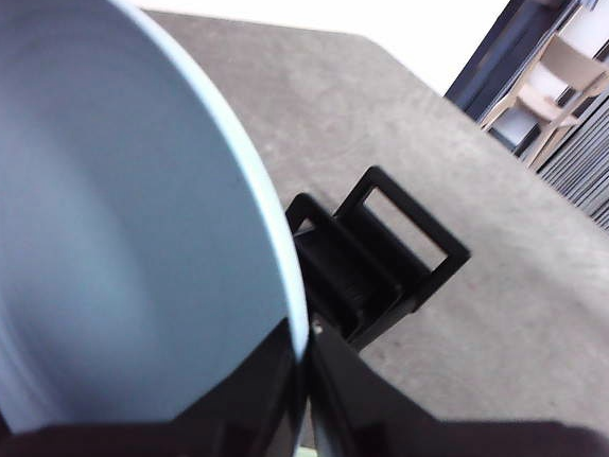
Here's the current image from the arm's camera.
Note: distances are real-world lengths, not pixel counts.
**Question:** What is the Euclidean distance between the point at (211, 247) and the point at (275, 16)? Tell me briefly.
**Answer:** I'd say 0.752 meters.

**Question:** depth from camera for the point at (275, 16)
Tell me briefly.
**Answer:** 0.801 meters.

**Question:** Which is at less depth: the point at (222, 298) or the point at (27, 406)? Tell me briefly.
**Answer:** The point at (222, 298) is the nearer one.

**Question:** Tell me how far into the scene the point at (211, 247) sits, measured from the camera. Tell me briefly.
**Answer:** It's about 0.139 meters away.

**Question:** Depth reading at the point at (394, 225)? Tell me briefly.
**Answer:** 0.535 meters.

**Question:** distance from camera to the point at (353, 266)? Tell me briefly.
**Answer:** Looks like 0.348 meters.

**Question:** So how far away from us is the point at (316, 339) in this picture? Tell me briefly.
**Answer:** I'd say 0.112 meters.

**Question:** What distance is there between the point at (222, 298) and the point at (316, 339)? Tell me briefly.
**Answer:** ~0.041 meters

